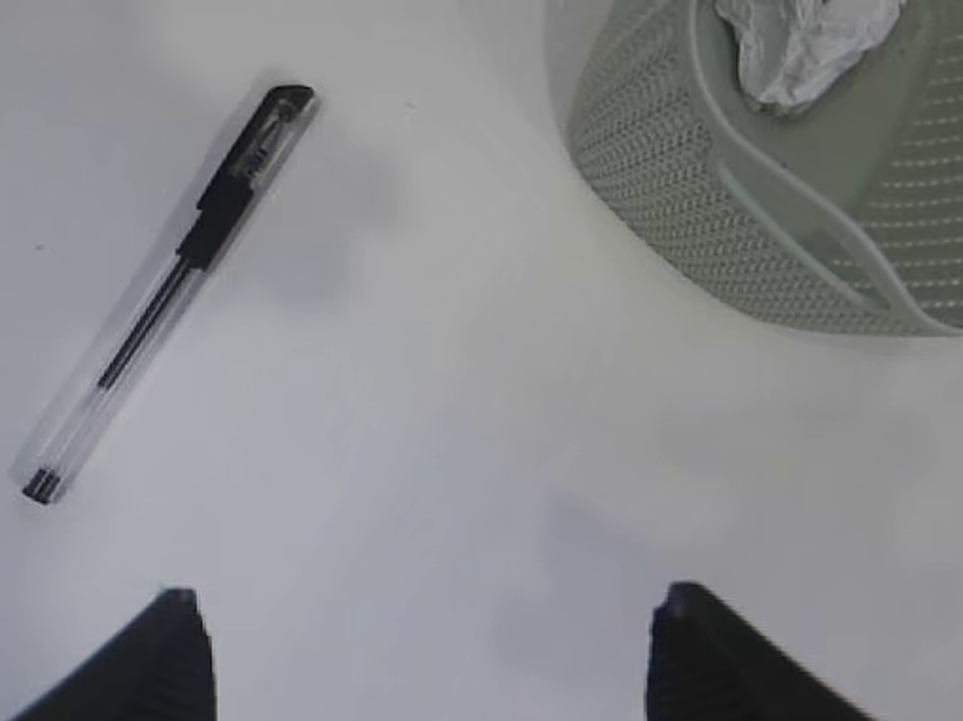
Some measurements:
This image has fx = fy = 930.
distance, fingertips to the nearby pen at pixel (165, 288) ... 19 centimeters.
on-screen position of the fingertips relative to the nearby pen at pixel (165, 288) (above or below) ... Below.
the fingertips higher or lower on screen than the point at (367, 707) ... Higher.
